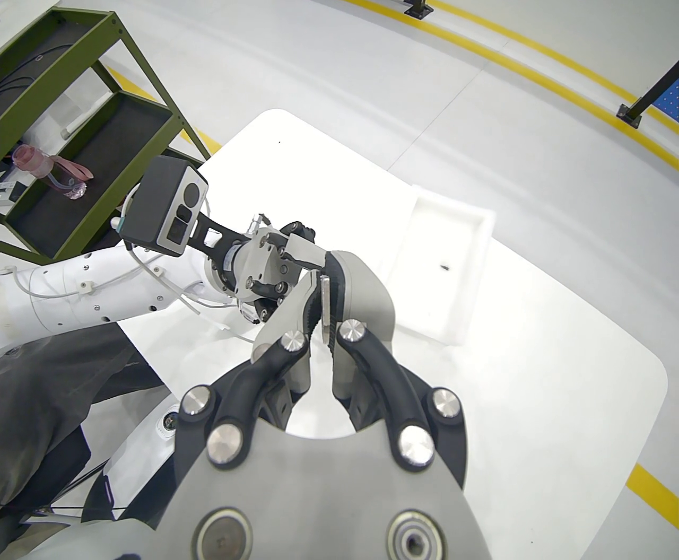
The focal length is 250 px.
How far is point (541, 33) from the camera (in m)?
1.532
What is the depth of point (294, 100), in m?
1.475
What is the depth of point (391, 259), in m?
0.448
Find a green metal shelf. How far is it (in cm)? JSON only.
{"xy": [107, 107], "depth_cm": 90.5}
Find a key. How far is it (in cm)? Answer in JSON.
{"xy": [323, 306], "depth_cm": 11.6}
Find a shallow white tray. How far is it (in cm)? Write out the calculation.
Position in the image: (450, 256)
Edge pixels: (414, 331), (454, 200)
Apparent size = √((454 - 414)² + (331 - 200)²) = 137 px
Physical size ≈ 24.9 cm
Distance = focal length × physical size / apparent size = 250 × 24.9 / 137 = 45.4 cm
